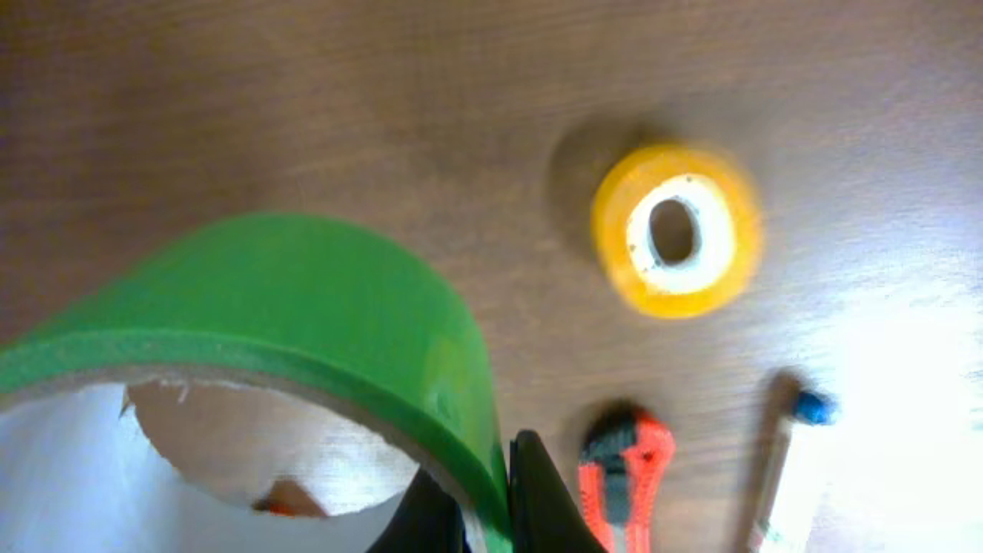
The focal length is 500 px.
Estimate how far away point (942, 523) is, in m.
0.225
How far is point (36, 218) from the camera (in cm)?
19.2
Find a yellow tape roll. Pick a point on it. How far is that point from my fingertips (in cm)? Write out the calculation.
Where the fingertips would meet: pixel (487, 454), depth ~ 9.5 cm
Yellow tape roll: pixel (678, 281), depth ~ 17.2 cm
Ahead = object depth - fingertip depth = 17.2 - 9.5 = 7.7 cm
Right of the fingertips ~ 6.5 cm
Down from the fingertips ~ -3.2 cm
Total distance = sqrt(ahead**2 + right**2 + down**2) = sqrt(7.7**2 + 6.5**2 + (-3.2)**2) = 10.6 cm
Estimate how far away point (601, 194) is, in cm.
17.1
